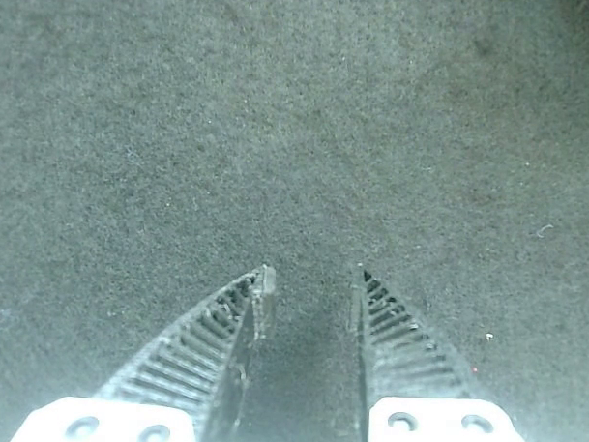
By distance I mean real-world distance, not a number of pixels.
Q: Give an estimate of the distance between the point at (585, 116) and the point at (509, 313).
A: 2.6 inches.
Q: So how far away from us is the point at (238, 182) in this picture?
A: 5.9 inches.
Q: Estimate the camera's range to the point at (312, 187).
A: 5.8 inches.
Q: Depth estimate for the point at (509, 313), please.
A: 5.4 inches.
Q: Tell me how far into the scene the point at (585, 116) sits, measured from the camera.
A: 5.5 inches.
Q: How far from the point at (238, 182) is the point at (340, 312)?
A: 2.2 inches.
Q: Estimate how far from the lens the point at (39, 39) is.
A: 6.5 inches.
